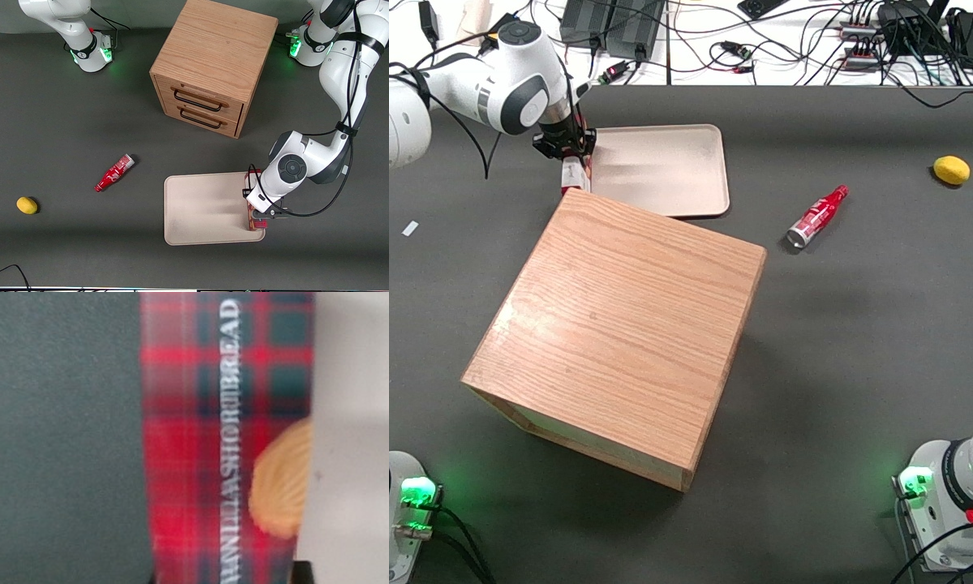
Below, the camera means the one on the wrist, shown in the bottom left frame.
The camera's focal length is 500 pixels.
> Depth to the spot at column 273, row 560, please. (in centimeters) Reply in plain English.
It's 11.8 cm away.
> Depth to the slim dark-red checked cookie box at column 225, row 429, please. (in centimeters) Reply in plain English.
It's 11.3 cm away.
> Depth to the spot at column 101, row 492, please. (in centimeters) Reply in plain English.
It's 22.9 cm away.
> Depth to the spot at column 96, row 552, please. (in centimeters) Reply in plain English.
It's 23.2 cm away.
